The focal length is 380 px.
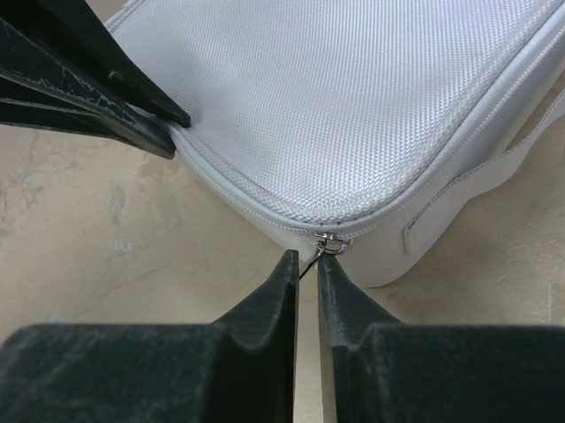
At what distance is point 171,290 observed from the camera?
25.3 centimetres

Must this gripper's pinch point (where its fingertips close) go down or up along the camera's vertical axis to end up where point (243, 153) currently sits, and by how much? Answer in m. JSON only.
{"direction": "up", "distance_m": 0.042}

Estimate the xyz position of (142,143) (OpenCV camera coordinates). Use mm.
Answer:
(-63, -31, 178)

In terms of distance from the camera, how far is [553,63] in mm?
159

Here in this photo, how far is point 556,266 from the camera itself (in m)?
0.179

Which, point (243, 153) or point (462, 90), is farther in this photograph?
point (243, 153)

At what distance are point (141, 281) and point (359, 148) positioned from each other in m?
0.187

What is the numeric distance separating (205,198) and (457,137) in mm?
184

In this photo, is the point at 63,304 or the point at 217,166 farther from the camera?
the point at 63,304

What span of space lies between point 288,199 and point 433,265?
0.104 metres

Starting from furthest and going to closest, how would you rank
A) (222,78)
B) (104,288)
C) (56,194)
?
(56,194)
(104,288)
(222,78)

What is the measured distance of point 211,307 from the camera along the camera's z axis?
23.8 cm

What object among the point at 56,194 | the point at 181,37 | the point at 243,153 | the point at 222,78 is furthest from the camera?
the point at 56,194

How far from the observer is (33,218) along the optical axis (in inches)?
12.91

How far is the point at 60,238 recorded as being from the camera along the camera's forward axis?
307 mm

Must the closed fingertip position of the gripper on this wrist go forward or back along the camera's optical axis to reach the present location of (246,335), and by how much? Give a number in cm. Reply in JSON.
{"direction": "back", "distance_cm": 7.9}

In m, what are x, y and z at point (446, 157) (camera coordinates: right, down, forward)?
(0.059, -0.020, 0.135)

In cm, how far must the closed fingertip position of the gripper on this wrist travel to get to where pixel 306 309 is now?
7.7

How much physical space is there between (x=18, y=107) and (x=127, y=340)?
0.585 feet

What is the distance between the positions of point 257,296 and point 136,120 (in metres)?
0.105

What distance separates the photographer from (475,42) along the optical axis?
145 millimetres

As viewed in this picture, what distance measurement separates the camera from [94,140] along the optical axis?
0.343 m

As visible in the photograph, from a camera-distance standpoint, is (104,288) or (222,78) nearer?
(222,78)

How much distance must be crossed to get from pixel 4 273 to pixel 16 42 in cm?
24.7

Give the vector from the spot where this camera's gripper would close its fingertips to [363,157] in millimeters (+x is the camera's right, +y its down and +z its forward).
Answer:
(20, -38, -10)

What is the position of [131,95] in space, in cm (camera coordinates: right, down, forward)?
(-6.3, -4.8, 16.5)

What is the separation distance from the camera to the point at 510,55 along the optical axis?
0.449 ft
